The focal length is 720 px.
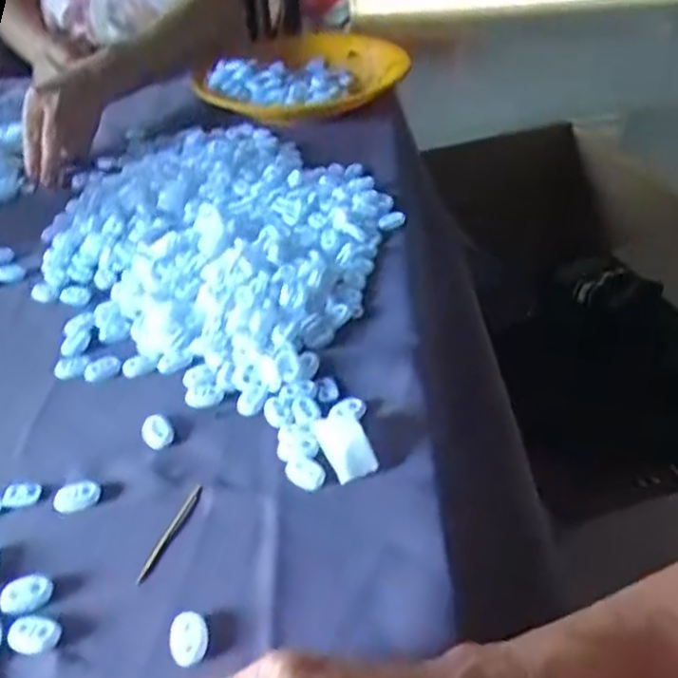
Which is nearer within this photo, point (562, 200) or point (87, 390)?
point (87, 390)

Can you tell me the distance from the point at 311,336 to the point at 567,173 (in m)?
0.89

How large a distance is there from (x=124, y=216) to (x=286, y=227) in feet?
0.46

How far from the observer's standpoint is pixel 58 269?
55.0 centimetres

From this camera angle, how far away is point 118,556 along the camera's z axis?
1.150ft

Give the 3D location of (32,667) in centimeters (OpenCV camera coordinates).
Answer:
(-13.1, 14.1, 30.7)

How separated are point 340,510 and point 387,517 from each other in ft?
0.08

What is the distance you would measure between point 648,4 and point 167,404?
245.2 centimetres

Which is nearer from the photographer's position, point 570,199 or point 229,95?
point 229,95

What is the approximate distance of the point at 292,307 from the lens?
1.576 feet

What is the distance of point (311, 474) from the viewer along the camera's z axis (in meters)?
0.38

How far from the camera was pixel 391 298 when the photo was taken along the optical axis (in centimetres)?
49.7

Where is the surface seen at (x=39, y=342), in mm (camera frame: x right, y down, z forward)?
(-202, 2, 483)

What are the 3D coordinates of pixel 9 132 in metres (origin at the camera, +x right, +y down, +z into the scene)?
(-0.342, -0.214, 0.743)

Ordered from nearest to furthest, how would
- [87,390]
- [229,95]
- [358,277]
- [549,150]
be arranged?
[87,390] < [358,277] < [229,95] < [549,150]

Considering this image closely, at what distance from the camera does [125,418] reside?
16.70 inches

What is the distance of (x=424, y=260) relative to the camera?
0.54 metres

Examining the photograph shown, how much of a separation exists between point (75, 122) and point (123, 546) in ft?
1.54

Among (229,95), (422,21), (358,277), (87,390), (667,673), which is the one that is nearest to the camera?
(667,673)

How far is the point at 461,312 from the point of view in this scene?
556 millimetres

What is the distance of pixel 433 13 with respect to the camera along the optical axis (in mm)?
2202

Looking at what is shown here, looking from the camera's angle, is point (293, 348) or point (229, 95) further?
point (229, 95)

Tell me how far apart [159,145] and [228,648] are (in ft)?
1.77
